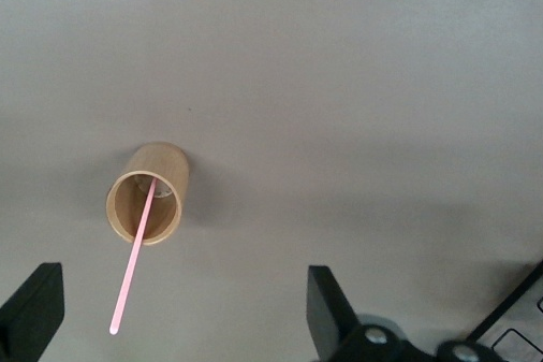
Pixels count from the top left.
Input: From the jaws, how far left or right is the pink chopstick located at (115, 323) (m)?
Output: From here, 0.077 metres to the left.
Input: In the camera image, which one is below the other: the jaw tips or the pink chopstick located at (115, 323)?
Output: In the camera image, the pink chopstick located at (115, 323) is below the jaw tips.
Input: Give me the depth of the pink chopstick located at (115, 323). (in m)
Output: Around 0.365 metres.
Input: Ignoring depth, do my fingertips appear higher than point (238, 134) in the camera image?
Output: No.
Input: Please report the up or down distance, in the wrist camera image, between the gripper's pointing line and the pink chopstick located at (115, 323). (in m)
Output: That's 0.139 metres down, gripper frame.
